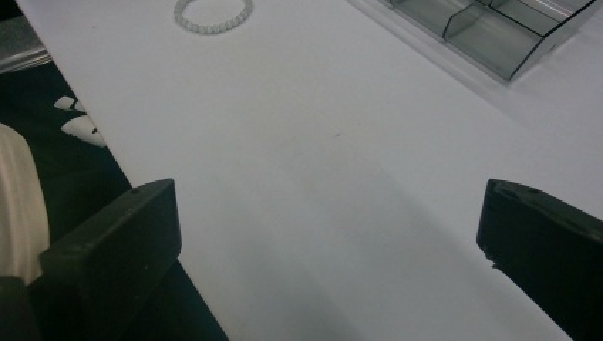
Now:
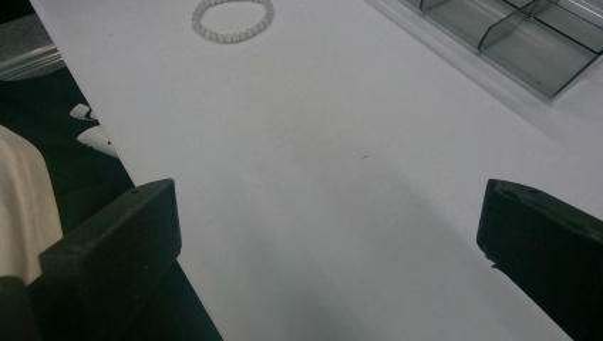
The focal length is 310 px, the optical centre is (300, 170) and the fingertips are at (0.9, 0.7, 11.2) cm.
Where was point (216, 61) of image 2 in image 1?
[197, 51]
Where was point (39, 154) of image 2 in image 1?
[23, 140]
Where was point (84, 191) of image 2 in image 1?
[69, 176]
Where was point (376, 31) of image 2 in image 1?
[349, 23]
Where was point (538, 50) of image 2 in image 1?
[497, 38]
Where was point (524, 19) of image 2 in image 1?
[484, 10]
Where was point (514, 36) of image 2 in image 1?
[476, 26]
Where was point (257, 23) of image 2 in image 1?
[237, 16]
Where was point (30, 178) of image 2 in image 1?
[15, 162]
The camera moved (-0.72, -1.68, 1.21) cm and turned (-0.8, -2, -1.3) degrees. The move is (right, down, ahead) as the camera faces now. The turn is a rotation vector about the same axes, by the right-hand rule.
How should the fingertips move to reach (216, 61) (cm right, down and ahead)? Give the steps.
In image 1: (197, 51)
Lens distortion: small
With the camera's turn undone = (197, 51) rotated by (0.8, 2, 1.3) degrees = (211, 45)
Disparity in y = 45 - 61 = -16 px
Pixels from centre = 45 - 170 = -125 px
Depth = (focal length · move down - pixels from centre · move ahead) / disparity = (310 · (-1.68) - (-125) · 1.21) / (-16) = (-520.8 - (-151.25)) / (-16) = -369.55 / (-16) = 23.1 cm
Right of the camera = (x - centre x) · depth / focal length = (216 - 300) · 23.1 / 310 = -6.3 cm
Down from the camera = (y - centre y) · depth / focal length = (61 - 170) · 23.1 / 310 = -8.1 cm
From the fingertips = (right, down, depth) - fingertips = (-6.3, -8.1, 23.1) - (0.9, 0.7, 11.2) = (-7.2, -8.8, 11.9) cm
Is that point where the fingertips would close? no
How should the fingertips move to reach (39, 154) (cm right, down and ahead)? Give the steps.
In image 1: (23, 140)
Lens distortion: small
With the camera's turn undone = (23, 140) rotated by (0.8, 2, 1.3) degrees = (42, 131)
Disparity in y = 131 - 154 = -23 px
Pixels from centre = 131 - 170 = -39 px
Depth = (focal length · move down - pixels from centre · move ahead) / disparity = (310 · (-1.68) - (-39) · 1.21) / (-23) = (-520.8 - (-47.19)) / (-23) = -473.61 / (-23) = 20.6 cm
Right of the camera ≈ -17.6 cm
Down from the camera ≈ -1.1 cm
From the fingertips = (right, down, depth) - fingertips = (-17.6, -1.1, 20.6) - (0.9, 0.7, 11.2) = (-18.5, -1.8, 9.4) cm
Is that point where the fingertips would close? no
